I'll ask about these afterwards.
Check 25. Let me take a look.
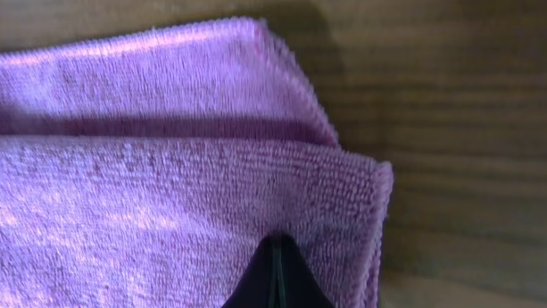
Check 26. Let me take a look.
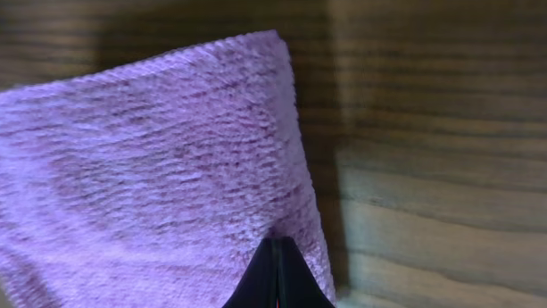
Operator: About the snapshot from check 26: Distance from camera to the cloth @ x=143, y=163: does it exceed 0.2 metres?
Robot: No.
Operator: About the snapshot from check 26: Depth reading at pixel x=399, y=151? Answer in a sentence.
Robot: The range from the camera to pixel x=399, y=151 is 0.11 metres.
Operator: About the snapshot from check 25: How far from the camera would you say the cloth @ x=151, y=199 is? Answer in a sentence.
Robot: The cloth @ x=151, y=199 has a depth from the camera of 0.10 metres.
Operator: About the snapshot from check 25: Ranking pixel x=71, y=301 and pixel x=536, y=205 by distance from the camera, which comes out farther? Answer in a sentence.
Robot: In terms of distance to the camera, between pixel x=71, y=301 and pixel x=536, y=205 the larger belongs to pixel x=71, y=301.
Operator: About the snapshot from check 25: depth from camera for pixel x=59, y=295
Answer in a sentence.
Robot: The distance between the lens and pixel x=59, y=295 is 0.12 metres.
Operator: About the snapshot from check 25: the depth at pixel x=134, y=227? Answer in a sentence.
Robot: Pixel x=134, y=227 sits 0.11 metres from the camera.
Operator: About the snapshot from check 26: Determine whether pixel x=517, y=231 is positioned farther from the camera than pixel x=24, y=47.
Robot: No.
